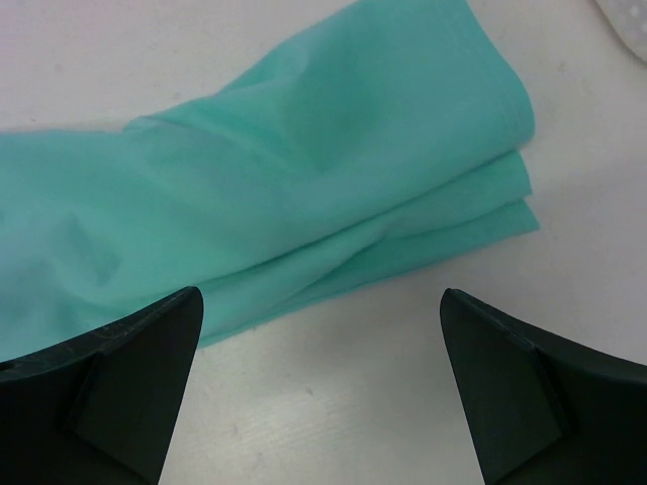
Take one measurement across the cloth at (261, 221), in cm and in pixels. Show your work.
True size ≈ 13.5 cm
Edge pixels: (216, 94), (292, 309)
Size in the image = √((292 - 216)² + (309 - 94)²) = 228 px
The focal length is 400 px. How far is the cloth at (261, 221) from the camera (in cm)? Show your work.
Distance = focal length × true size / size in the image = 400 × 13.5 / 228 = 23.7 cm
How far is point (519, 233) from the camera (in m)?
0.244
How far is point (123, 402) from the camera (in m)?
0.093
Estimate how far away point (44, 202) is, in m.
0.233
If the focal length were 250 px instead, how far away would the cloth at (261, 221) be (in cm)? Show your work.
Distance = focal length × true size / size in the image = 250 × 13.5 / 228 = 14.8 cm
